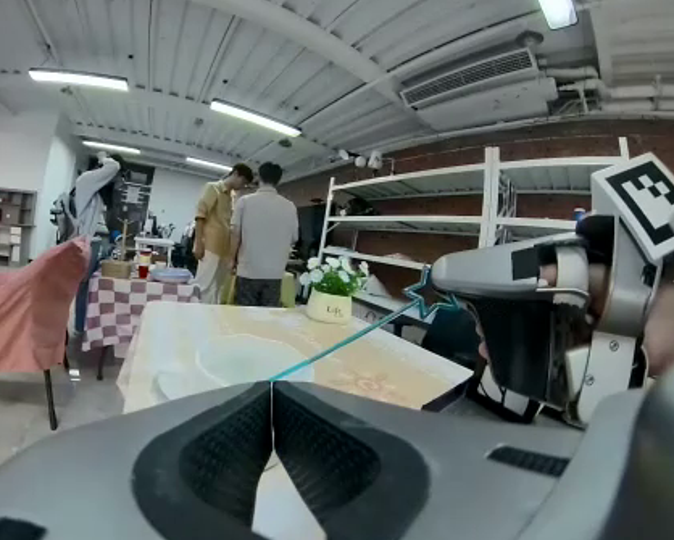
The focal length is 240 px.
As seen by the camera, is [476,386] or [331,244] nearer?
[476,386]

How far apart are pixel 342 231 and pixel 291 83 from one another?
2.168 metres

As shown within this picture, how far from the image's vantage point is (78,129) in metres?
2.460

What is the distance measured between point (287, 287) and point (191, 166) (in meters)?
3.961

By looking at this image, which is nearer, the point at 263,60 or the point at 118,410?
the point at 118,410

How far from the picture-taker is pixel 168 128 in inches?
127.30

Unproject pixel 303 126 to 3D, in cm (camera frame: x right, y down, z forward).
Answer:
(-39.0, -206.9, 319.0)

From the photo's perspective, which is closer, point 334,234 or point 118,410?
point 118,410

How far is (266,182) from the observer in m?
1.647

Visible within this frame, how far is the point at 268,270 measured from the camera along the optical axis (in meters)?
1.729

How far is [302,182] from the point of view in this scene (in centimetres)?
479.9

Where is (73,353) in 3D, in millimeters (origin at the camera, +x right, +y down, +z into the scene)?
(-1687, 596, 959)

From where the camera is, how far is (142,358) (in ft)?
0.800

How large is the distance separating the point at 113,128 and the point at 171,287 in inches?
182.48

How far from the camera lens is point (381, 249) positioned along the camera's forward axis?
10.767ft

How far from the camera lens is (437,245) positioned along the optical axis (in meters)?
2.703

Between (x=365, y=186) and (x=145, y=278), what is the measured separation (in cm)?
246.9

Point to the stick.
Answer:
(352, 337)
